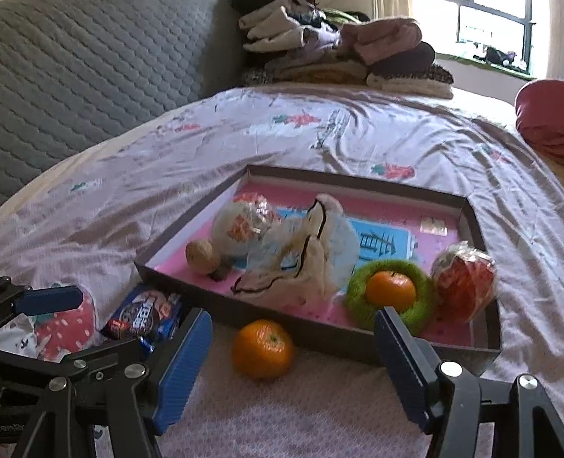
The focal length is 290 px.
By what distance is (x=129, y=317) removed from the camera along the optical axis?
194 mm

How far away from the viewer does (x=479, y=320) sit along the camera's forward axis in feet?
0.593

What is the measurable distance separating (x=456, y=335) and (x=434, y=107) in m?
0.750

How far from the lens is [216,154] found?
505 millimetres

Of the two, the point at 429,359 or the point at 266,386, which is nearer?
the point at 429,359

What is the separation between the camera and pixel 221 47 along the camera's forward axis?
112.2cm

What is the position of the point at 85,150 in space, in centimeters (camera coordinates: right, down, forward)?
(-54.5, -21.9, 63.9)

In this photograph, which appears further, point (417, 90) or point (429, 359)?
point (417, 90)

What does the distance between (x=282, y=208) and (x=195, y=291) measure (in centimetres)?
17.2

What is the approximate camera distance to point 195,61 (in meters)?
1.007

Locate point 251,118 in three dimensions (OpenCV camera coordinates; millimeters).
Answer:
(-78, -273, 670)

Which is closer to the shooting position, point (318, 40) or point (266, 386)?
point (266, 386)

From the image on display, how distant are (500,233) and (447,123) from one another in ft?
1.478

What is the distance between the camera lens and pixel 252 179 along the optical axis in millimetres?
409

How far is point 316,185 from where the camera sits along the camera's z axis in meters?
0.378

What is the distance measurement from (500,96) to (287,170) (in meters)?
2.859

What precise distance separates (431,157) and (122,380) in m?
0.537

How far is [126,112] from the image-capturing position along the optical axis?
77.0cm

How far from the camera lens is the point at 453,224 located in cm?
29.9

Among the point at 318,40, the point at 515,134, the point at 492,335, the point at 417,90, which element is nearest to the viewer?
the point at 492,335

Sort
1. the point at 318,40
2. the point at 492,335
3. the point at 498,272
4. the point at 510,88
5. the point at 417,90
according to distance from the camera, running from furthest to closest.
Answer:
the point at 510,88 > the point at 318,40 > the point at 417,90 > the point at 498,272 > the point at 492,335

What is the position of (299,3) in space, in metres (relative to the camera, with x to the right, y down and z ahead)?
(0.074, -1.139, 1.115)

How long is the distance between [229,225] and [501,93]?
9.855ft
